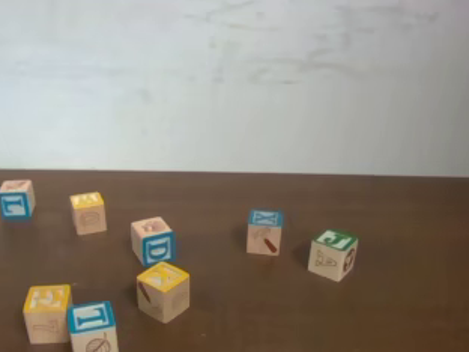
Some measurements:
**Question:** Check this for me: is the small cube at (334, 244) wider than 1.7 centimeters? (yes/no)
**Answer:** yes

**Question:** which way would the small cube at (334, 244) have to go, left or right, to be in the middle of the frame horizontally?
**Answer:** left

